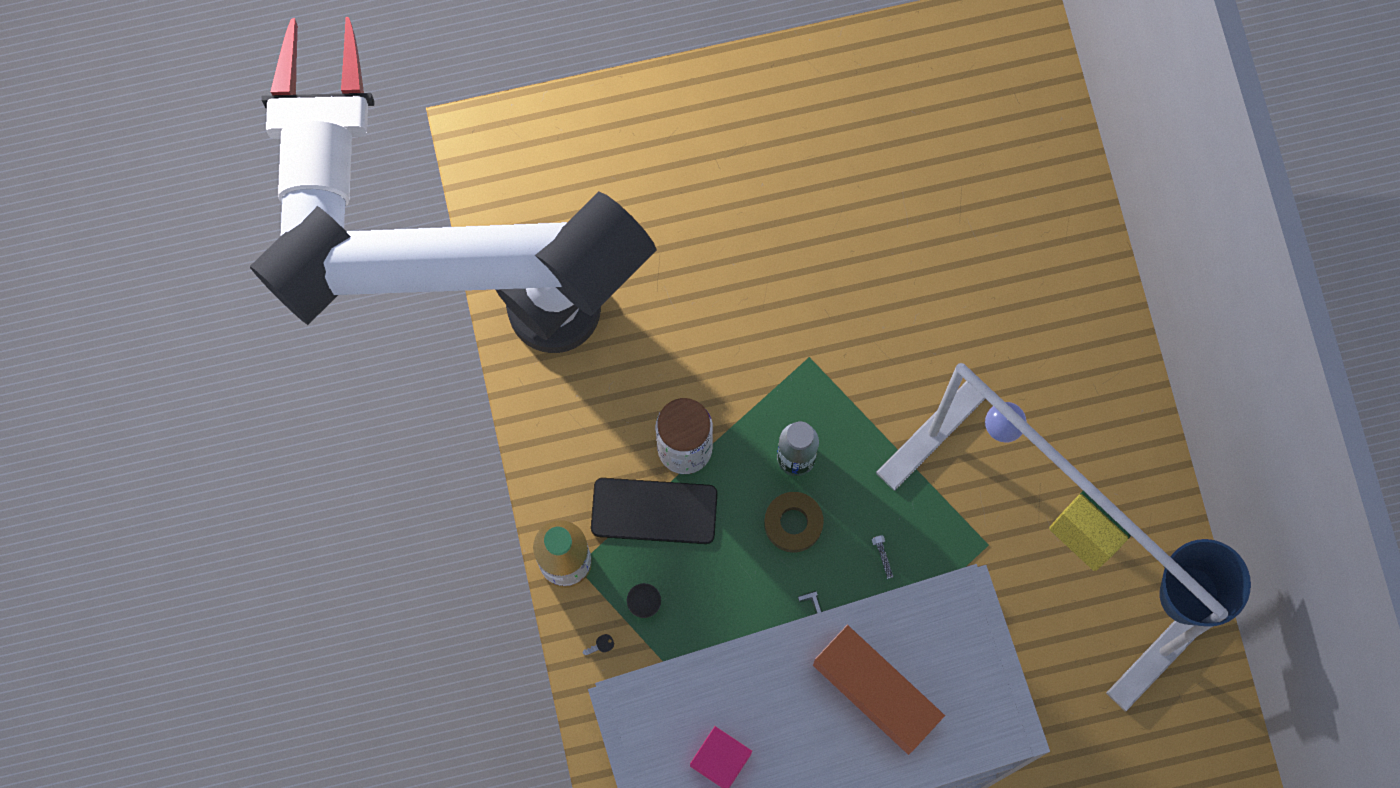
Report the point-to-point distance between the key at pixel (601, 645) and the ball at pixel (1003, 425). Measure in cm.
56
What's the camera's distance to the bottle at pixel (562, 553)? Measure in cm.
266
How far is the ball at pixel (1003, 425) from me, looking through this camera? Measure in cm.
252
Find the distance between the key at pixel (601, 645) and the camera. Measure in cm.
278
